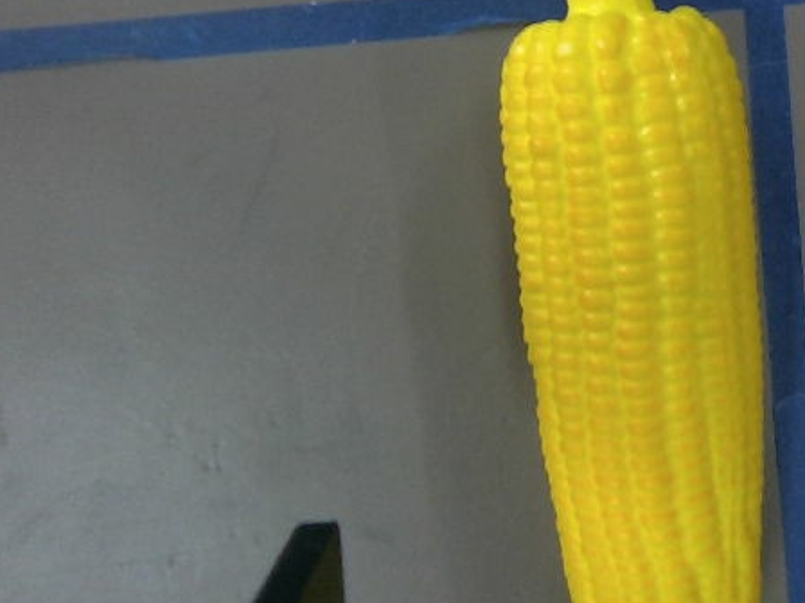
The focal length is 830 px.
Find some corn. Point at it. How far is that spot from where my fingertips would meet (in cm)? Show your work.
Where the fingertips would meet: pixel (590, 538), depth ≈ 16.0 cm
Corn: pixel (622, 101), depth ≈ 15.4 cm
Forward = object depth - fingertip depth = 15.4 - 16.0 = -0.6 cm
Right of the fingertips ≈ 0.5 cm
Down from the fingertips ≈ -8.3 cm
Straight-line distance = sqrt(forward^2 + right^2 + down^2) = sqrt((-0.6)^2 + 0.5^2 + (-8.3)^2) = 8.3 cm
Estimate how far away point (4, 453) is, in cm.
19.8
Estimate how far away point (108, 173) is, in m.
0.193
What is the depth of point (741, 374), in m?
0.171
